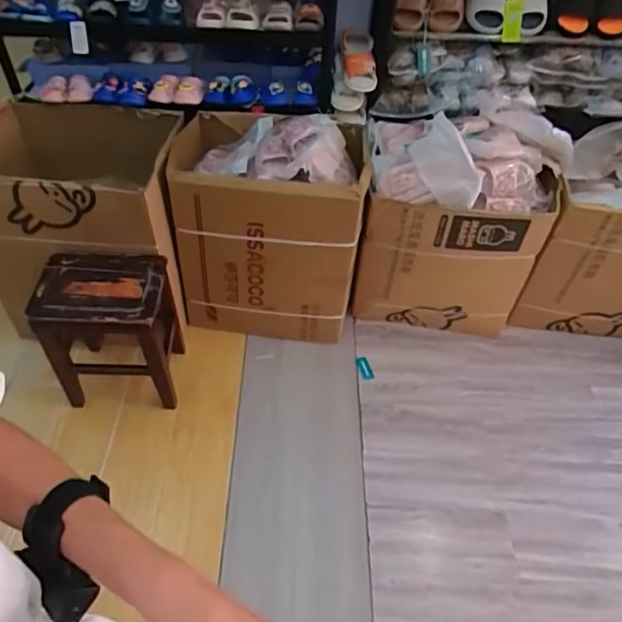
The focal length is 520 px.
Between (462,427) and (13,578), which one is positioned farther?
(462,427)

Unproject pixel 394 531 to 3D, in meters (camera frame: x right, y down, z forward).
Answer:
(0.246, 0.659, 1.640)

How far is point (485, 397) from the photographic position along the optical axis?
1975 millimetres

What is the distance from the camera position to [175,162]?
69.53 inches

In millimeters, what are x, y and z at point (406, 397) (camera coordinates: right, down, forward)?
(342, 310, 1945)

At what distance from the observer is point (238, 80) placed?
5.885 feet

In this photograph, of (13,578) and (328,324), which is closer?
(13,578)

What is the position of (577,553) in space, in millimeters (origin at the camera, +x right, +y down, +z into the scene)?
(773, 702, 1633)

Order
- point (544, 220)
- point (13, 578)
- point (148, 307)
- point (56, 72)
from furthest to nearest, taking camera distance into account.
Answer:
point (56, 72)
point (544, 220)
point (148, 307)
point (13, 578)

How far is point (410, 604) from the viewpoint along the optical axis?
4.937ft

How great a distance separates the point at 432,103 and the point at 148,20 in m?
1.013

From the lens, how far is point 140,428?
183.9cm

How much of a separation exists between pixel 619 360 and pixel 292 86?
166.6cm

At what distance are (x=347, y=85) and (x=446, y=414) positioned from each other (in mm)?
1212

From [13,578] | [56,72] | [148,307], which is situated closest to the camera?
[13,578]

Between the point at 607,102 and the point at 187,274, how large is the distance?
1.585 meters

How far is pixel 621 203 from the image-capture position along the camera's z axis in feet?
5.968

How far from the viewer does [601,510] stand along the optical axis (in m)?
1.718

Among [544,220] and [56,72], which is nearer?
[544,220]

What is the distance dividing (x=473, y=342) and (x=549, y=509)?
62.7 centimetres

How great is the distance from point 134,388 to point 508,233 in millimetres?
1383

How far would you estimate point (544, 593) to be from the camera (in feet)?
5.127

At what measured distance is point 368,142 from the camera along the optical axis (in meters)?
1.784
